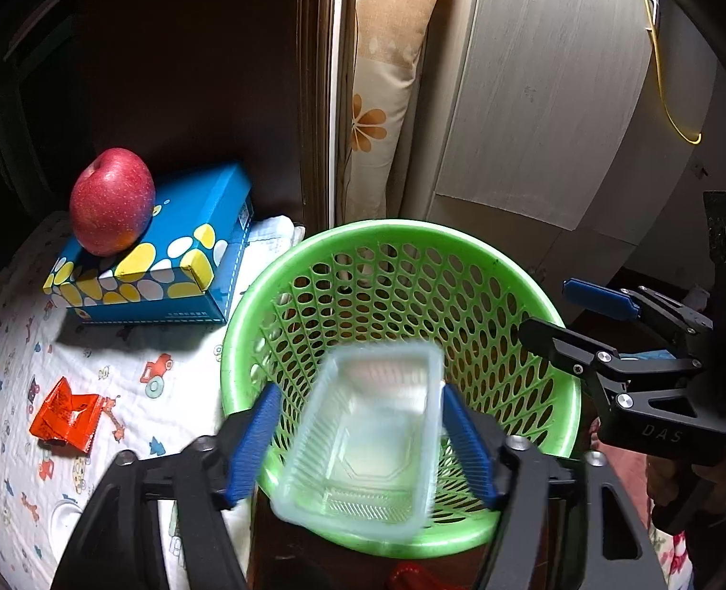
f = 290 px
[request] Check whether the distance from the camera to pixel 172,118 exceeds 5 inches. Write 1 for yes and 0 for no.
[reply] 1
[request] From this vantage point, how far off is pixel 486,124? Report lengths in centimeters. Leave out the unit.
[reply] 41.6
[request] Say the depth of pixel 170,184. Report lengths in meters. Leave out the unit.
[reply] 0.248
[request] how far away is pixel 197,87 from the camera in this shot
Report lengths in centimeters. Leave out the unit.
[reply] 20.1
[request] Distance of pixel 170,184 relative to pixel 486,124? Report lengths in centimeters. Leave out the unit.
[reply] 48.4
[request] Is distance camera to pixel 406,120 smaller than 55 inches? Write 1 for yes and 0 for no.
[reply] 1
